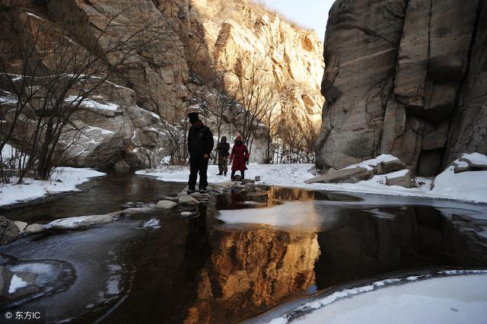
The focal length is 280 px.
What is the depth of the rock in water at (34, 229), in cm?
380.1
